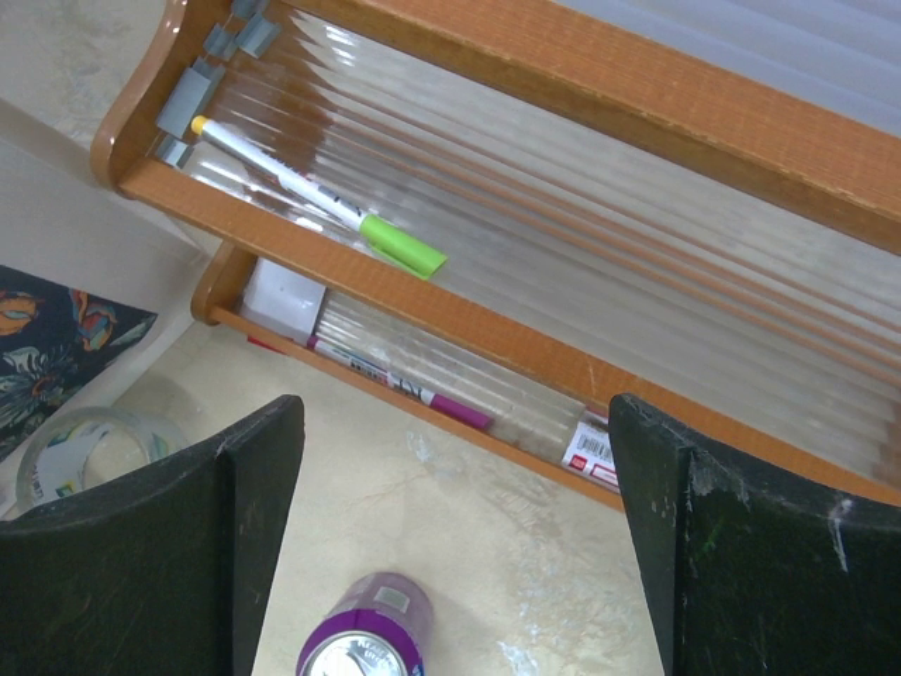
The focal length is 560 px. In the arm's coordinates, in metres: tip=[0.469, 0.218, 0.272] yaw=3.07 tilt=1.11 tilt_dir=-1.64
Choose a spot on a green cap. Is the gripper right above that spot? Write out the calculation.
Green cap: pixel (392, 242)
Spot straight below the gripper: (463, 440)
Offset right in the picture ≈ -0.030 m
Offset up in the picture ≈ 0.082 m
Picture right, in the arm's axes = (cos(yaw), sin(yaw)) = (cos(3.07), sin(3.07)) = (-0.997, 0.072)
Picture up, in the arm's axes = (-sin(yaw), cos(yaw)) = (-0.072, -0.997)
Move = offset right × picture right + offset up × picture up = -0.030 × (-0.997, 0.072) + 0.082 × (-0.072, -0.997) = (0.024, -0.084) m
Goal = tip + move = (0.469, 0.218) + (0.024, -0.084) = (0.493, 0.134) m
Distance to move = √(0.024² + (-0.084)²) = 0.087 m
Lined up (within 0.02 m)? 0.087 ≥ 0.02, so no
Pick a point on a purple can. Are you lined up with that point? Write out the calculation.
Purple can: pixel (376, 633)
Spot straight below the gripper: (463, 440)
Offset right in the picture ≈ -0.043 m
Offset up in the picture ≈ -0.098 m
Picture right, in the arm's axes = (cos(yaw), sin(yaw)) = (cos(3.07), sin(3.07)) = (-0.997, 0.072)
Picture up, in the arm's axes = (-sin(yaw), cos(yaw)) = (-0.072, -0.997)
Move = offset right × picture right + offset up × picture up = -0.043 × (-0.997, 0.072) + (-0.098) × (-0.072, -0.997) = (0.050, 0.095) m
Goal = tip + move = (0.469, 0.218) + (0.050, 0.095) = (0.519, 0.313) m
Distance to move = √(0.050² + 0.095²) = 0.107 m
Lined up (within 0.02 m)? 0.107 ≥ 0.02, so no
